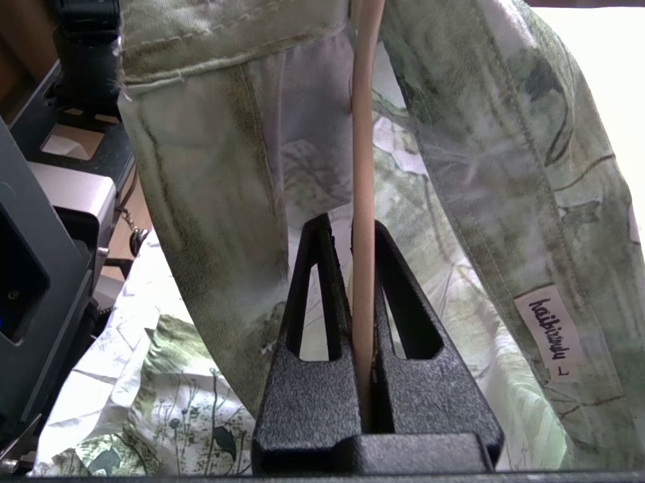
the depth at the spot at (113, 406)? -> 334 millimeters from the camera.
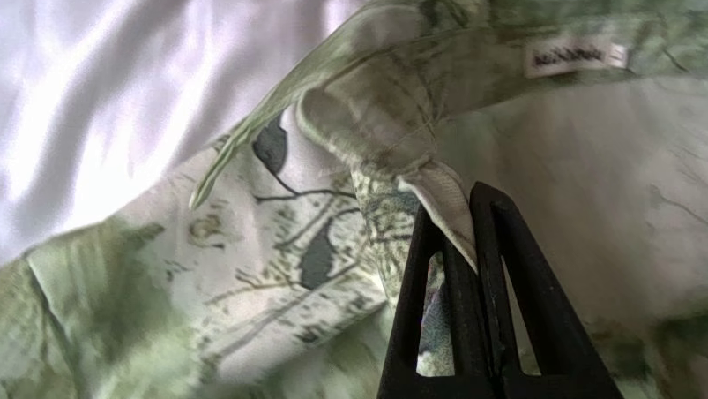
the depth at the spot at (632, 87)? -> 269 millimeters from the camera.
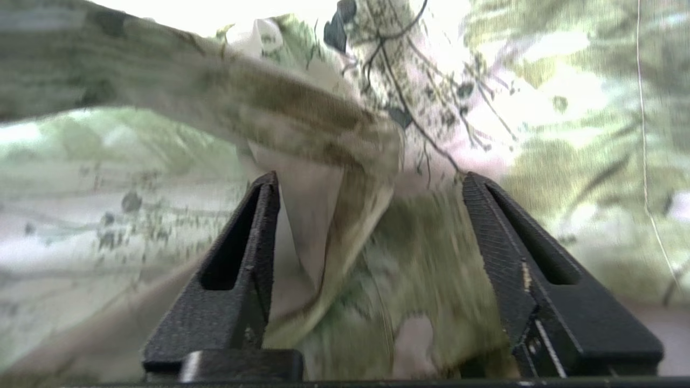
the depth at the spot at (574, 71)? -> 156 millimeters from the camera.
